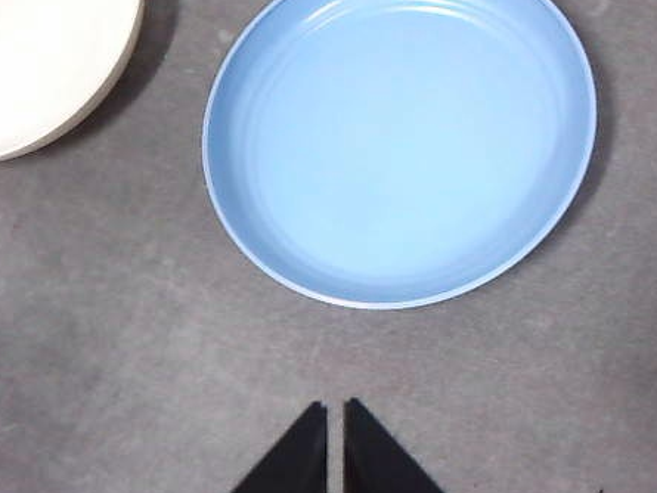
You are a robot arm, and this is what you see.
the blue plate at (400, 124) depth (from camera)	36 centimeters
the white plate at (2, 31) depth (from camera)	45 centimeters
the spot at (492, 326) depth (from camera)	32 centimeters
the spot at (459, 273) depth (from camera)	32 centimeters
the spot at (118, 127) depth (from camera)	41 centimeters
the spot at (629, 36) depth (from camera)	35 centimeters
